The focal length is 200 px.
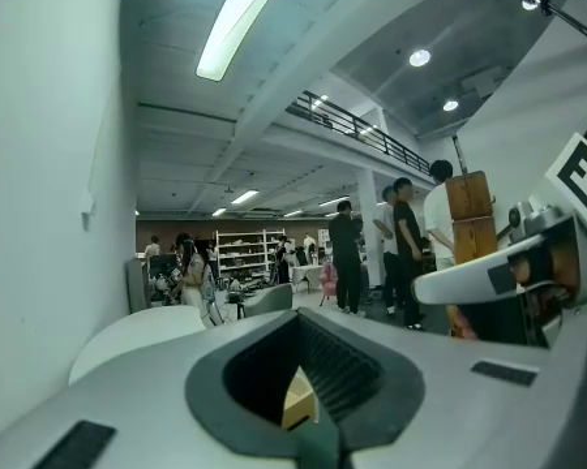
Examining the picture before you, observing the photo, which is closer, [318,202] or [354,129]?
[354,129]

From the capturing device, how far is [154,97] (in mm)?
1385

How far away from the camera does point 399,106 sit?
473.9 cm

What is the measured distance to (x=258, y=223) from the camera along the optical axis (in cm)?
575.9

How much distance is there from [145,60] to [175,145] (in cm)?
147.2

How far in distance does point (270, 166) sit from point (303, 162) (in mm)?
627

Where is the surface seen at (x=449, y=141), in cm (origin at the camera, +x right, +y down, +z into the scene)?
(566.3, -325.0, 549.7)

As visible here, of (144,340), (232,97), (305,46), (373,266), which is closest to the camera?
(144,340)

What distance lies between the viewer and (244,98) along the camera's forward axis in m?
1.667

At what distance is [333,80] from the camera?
3.733 meters

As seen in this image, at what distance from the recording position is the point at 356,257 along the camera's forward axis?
2568 millimetres

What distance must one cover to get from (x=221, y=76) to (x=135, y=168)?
1.661m

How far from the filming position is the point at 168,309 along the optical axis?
3.659ft

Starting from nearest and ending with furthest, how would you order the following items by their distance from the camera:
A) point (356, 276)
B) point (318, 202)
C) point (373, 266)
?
point (356, 276) < point (373, 266) < point (318, 202)

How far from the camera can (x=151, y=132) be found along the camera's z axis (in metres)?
1.946

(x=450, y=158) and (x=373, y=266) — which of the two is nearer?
(x=373, y=266)

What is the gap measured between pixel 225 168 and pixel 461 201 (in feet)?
10.094

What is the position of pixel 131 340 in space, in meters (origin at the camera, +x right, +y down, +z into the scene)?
(-0.674, 0.462, 0.645)

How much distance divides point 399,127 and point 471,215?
22.133 ft

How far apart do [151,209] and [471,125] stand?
6.572 meters

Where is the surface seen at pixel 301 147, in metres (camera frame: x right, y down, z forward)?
(0.115, -1.186, 2.526)

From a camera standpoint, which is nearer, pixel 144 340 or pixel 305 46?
pixel 144 340

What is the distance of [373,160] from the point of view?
11.902 ft
